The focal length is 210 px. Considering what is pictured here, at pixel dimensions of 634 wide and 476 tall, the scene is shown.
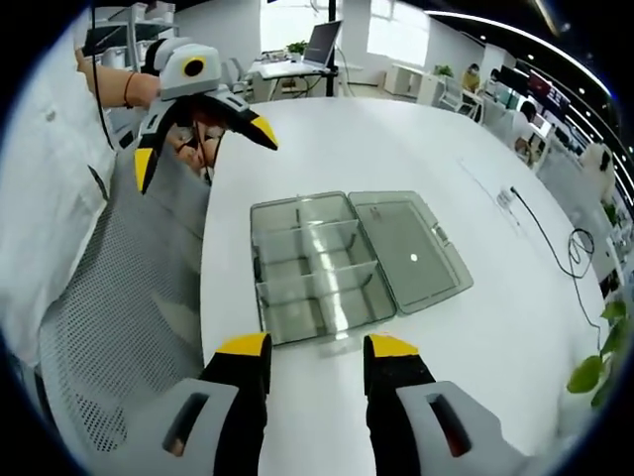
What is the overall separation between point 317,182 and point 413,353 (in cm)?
30.5

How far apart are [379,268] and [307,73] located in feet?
2.656

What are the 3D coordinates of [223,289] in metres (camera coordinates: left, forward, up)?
(0.111, 0.225, -0.055)

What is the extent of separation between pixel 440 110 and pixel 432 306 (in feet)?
3.347

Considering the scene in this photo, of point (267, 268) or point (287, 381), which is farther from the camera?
point (267, 268)

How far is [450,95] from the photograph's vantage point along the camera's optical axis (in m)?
2.259

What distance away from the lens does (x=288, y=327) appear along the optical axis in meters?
0.200

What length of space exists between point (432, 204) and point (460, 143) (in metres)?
0.425

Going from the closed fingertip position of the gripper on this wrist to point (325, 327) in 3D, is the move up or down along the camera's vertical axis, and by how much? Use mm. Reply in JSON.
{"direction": "down", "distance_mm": 25}

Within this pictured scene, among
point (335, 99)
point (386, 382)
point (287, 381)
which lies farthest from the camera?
point (335, 99)

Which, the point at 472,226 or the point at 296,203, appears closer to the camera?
the point at 296,203

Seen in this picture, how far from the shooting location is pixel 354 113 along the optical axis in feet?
1.853

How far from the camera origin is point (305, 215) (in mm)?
271

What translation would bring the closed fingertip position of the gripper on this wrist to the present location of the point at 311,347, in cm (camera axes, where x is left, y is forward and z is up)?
(1.0, 6.5, -4.3)

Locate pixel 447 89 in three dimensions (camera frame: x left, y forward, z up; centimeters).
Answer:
(-213.0, 226.0, 250.9)

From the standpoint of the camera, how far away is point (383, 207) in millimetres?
270

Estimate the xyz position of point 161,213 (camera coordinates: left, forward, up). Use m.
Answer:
(0.219, 0.233, 0.040)

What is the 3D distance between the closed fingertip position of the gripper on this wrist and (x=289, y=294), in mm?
85

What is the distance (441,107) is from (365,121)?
11.583 feet

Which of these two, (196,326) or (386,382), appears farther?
(196,326)

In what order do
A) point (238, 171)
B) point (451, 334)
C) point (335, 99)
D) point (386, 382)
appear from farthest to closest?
point (335, 99) > point (238, 171) > point (451, 334) > point (386, 382)

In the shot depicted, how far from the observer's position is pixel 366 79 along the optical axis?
12.277ft

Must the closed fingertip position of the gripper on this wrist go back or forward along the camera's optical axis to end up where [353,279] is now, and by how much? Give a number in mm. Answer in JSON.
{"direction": "forward", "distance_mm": 86}

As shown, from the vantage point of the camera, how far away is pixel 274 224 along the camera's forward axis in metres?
0.267

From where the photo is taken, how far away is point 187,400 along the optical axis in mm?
43

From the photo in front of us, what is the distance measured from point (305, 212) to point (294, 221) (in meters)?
0.020

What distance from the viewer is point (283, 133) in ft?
1.501
